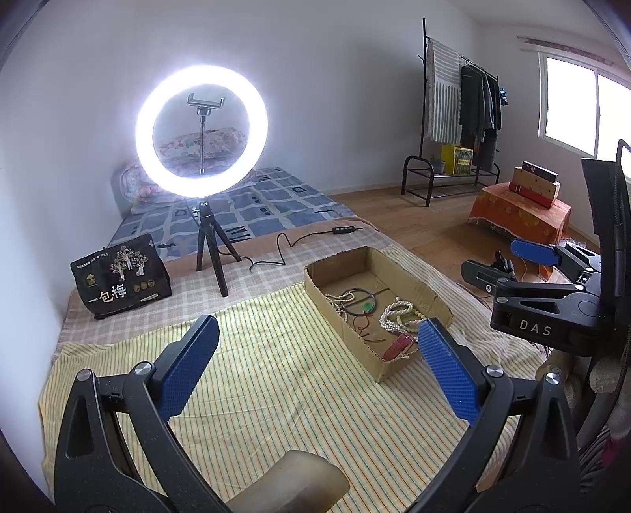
I want to know how far the point at 143,85 is from the camera. No need to be exact. Answer: 976mm
Estimate the camera's range to the point at 432,148. No need to be exact. Answer: 2007mm
What's the distance from my viewpoint to the point at 231,64? No need to be exact. Answer: 1192mm
Please tell me the depth of the point at 392,169 as seen from the camera. No need to be exact. Answer: 2170mm
Would the point at 482,276 be farther from the viewpoint than the point at 320,305? Yes or no? Answer: no
Please estimate how far the point at 320,305 lies from the point at 482,276. No need to be exact. Answer: 313mm
Find the distance between the point at 445,145 and the point at 392,169. No need to be exact. Answer: 583mm
